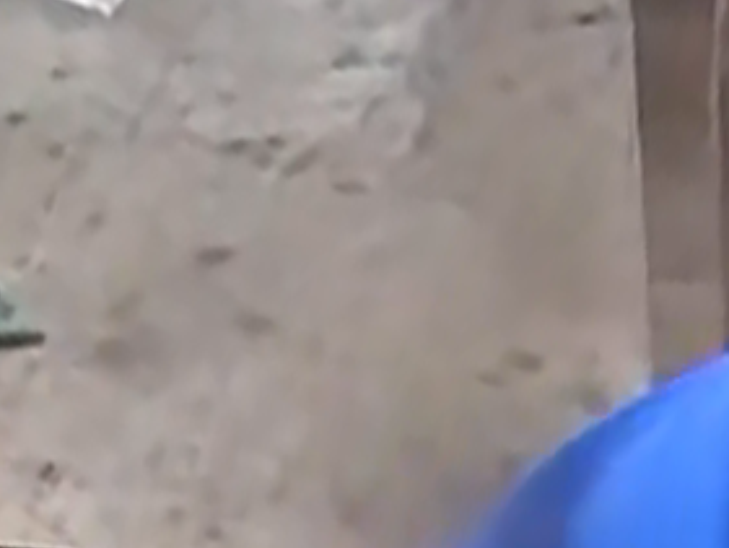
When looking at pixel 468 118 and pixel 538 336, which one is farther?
pixel 468 118

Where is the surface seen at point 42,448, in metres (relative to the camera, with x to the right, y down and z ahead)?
(-0.114, 0.061, 0.687)

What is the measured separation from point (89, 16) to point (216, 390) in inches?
13.15

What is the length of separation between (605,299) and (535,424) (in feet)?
0.30

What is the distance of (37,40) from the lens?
967 mm

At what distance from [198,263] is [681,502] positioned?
0.44 meters

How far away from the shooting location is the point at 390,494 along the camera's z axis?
25.35 inches

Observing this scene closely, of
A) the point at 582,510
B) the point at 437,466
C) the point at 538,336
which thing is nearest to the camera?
the point at 582,510

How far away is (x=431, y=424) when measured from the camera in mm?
672

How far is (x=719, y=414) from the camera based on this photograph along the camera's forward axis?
0.37m

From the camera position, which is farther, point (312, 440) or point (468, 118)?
point (468, 118)

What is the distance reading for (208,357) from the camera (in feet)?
2.41

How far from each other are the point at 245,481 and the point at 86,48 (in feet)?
1.17

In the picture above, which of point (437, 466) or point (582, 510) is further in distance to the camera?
point (437, 466)

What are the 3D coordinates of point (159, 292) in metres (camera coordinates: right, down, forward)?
(-0.080, 0.007, 0.764)

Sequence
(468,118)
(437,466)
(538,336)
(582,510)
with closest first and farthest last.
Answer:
(582,510), (437,466), (538,336), (468,118)

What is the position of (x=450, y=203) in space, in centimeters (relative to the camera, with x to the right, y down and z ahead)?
(3.6, -2.9, 82.0)

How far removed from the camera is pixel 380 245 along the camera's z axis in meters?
0.79

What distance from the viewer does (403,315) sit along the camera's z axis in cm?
74.9

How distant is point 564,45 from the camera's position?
3.082 ft

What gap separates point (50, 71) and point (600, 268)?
319 millimetres

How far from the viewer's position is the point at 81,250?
78.7cm

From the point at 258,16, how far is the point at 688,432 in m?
0.64
